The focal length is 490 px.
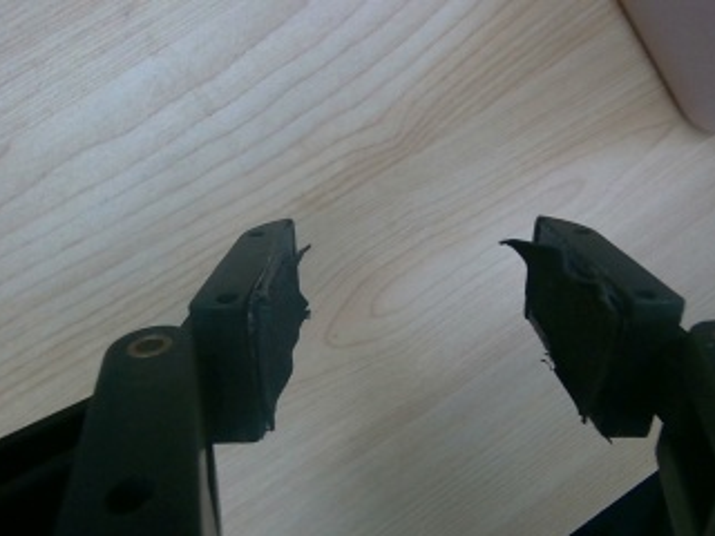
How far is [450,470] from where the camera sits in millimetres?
201

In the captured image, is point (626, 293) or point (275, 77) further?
point (275, 77)

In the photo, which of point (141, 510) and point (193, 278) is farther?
point (193, 278)

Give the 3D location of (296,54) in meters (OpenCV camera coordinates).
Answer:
(-0.024, -0.082, 0.188)

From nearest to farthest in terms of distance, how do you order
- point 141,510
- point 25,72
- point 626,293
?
point 141,510 → point 626,293 → point 25,72

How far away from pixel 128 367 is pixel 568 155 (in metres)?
0.184

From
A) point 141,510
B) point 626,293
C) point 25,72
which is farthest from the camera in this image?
point 25,72

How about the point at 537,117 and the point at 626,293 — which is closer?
the point at 626,293

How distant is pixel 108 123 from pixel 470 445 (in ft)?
0.626

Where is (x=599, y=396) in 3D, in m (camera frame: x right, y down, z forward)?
(0.041, 0.022, 0.079)

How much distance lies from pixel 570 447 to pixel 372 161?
148mm

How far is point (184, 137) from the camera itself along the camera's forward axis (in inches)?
7.36

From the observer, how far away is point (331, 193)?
191 millimetres

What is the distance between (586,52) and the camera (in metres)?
0.196

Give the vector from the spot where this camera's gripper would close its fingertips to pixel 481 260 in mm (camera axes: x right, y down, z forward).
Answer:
(41, 1, 89)

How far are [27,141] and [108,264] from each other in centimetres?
5.3

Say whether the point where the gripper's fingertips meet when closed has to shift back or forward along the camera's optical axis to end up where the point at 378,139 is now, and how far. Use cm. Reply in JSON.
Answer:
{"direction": "forward", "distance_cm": 8.4}

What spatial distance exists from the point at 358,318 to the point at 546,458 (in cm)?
10.2

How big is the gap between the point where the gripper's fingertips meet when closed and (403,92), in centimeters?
10.7

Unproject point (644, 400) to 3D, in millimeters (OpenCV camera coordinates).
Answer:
(48, 22, 78)

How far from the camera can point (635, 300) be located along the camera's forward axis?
0.072 meters

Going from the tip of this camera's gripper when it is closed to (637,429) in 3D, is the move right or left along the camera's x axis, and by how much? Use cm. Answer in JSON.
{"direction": "right", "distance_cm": 3.8}

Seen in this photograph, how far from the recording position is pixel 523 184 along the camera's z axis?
196mm

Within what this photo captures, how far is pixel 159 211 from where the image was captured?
0.188 meters

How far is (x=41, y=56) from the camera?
0.600 feet

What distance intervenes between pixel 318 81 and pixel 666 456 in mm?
168

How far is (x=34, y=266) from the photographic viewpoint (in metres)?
0.186
